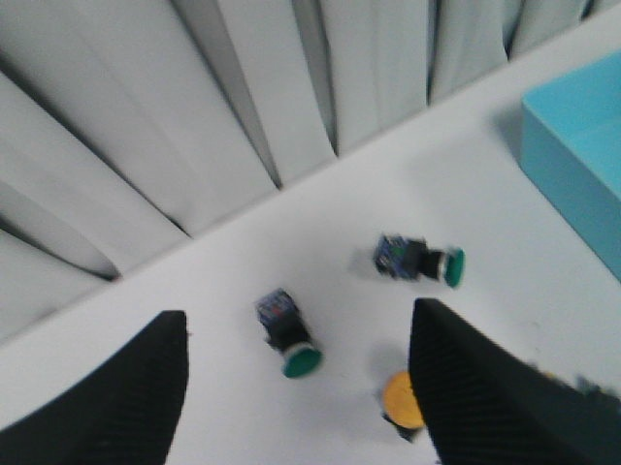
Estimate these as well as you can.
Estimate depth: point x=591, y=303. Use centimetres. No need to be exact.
42 cm

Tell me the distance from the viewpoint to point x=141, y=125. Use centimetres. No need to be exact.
39 cm

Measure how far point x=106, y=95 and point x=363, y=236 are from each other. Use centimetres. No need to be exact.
28 cm

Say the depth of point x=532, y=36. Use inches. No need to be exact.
22 in

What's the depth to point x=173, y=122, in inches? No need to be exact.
16 in

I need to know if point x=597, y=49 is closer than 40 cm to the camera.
no

